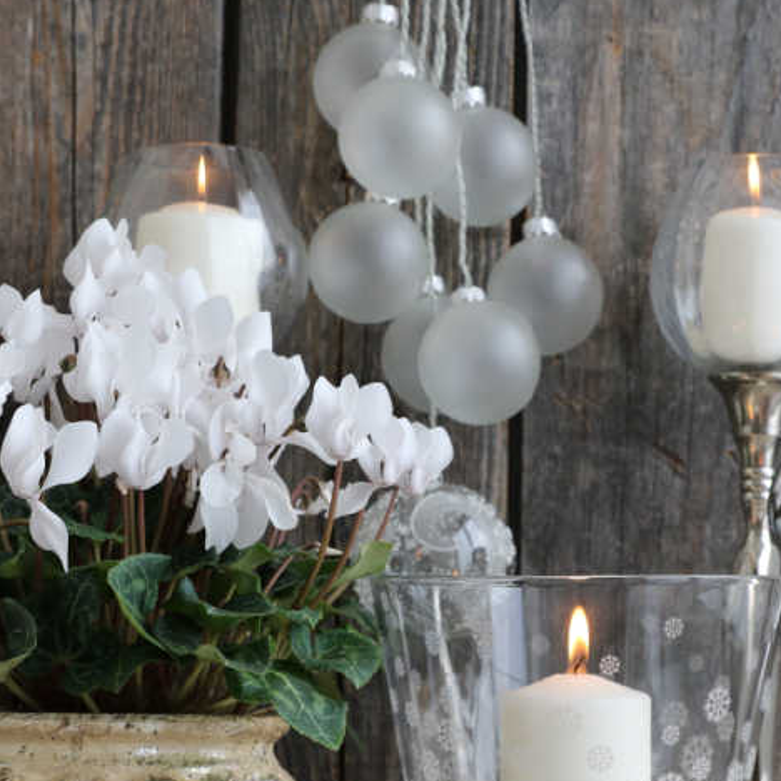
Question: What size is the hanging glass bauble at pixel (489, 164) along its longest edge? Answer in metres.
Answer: I make the hanging glass bauble at pixel (489, 164) about 0.069m.

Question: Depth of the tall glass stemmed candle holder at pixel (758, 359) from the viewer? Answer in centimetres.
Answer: Looks like 129.4cm.

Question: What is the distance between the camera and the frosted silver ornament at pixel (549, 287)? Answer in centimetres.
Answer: Approximately 131.4cm.

